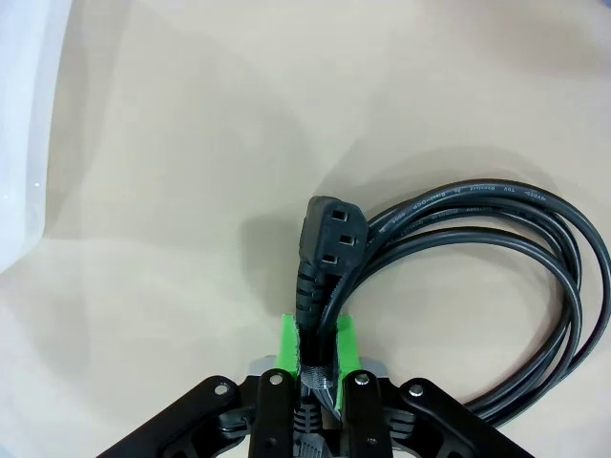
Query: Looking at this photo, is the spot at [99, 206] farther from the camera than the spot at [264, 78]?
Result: Yes
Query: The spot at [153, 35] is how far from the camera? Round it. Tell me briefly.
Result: In camera coordinates, the spot at [153, 35] has a depth of 5 inches.
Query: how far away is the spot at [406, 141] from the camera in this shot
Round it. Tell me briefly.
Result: In camera coordinates, the spot at [406, 141] has a depth of 5 inches.
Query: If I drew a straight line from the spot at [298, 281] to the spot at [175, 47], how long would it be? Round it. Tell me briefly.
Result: The real-world distance between the spot at [298, 281] and the spot at [175, 47] is approximately 4 inches.
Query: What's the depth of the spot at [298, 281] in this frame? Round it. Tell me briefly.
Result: From the lens, the spot at [298, 281] is about 5 inches away.
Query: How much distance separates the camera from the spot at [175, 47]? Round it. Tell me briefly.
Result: From where the picture was taken, the spot at [175, 47] is about 5 inches away.
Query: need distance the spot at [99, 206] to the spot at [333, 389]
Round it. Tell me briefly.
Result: As the crow flies, the spot at [99, 206] to the spot at [333, 389] is 6 inches.
